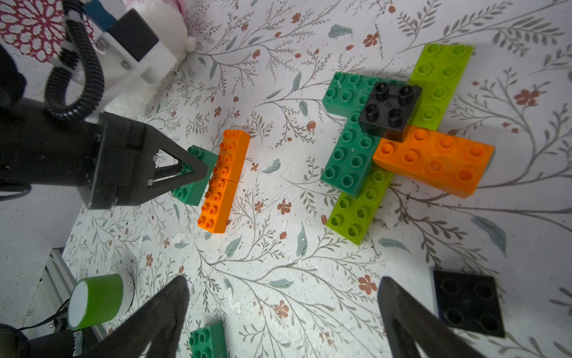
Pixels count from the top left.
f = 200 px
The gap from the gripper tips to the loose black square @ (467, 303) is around 12.6 cm.
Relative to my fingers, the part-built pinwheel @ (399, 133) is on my right.
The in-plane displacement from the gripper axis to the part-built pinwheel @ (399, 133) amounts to 7.9 cm right and 5.0 cm up.
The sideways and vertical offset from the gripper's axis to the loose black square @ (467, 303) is 11.8 cm right and 3.9 cm down.
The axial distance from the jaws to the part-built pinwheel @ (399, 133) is 7.4 cm.
